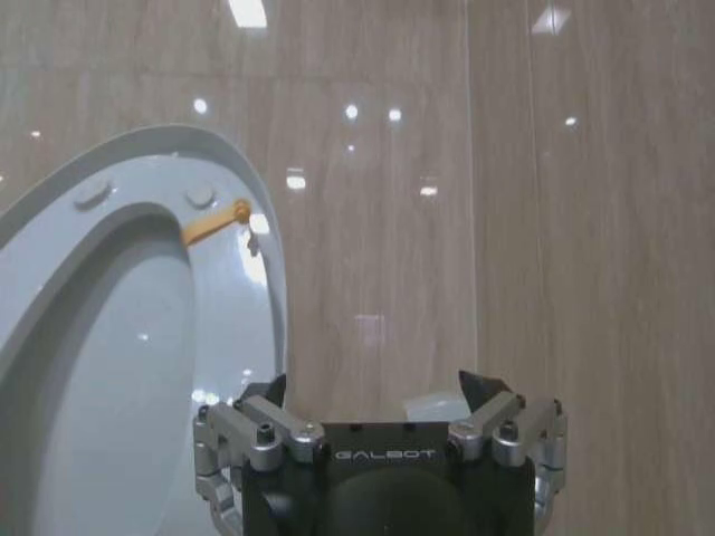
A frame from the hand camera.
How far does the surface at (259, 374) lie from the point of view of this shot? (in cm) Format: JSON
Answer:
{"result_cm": 33.7}
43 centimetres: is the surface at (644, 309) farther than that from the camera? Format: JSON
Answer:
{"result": false}
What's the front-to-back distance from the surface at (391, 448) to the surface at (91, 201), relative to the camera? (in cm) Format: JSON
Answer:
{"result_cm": 29.2}
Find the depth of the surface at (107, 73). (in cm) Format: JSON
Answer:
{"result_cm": 74.9}
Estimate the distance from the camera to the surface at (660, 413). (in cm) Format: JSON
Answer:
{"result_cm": 26.2}
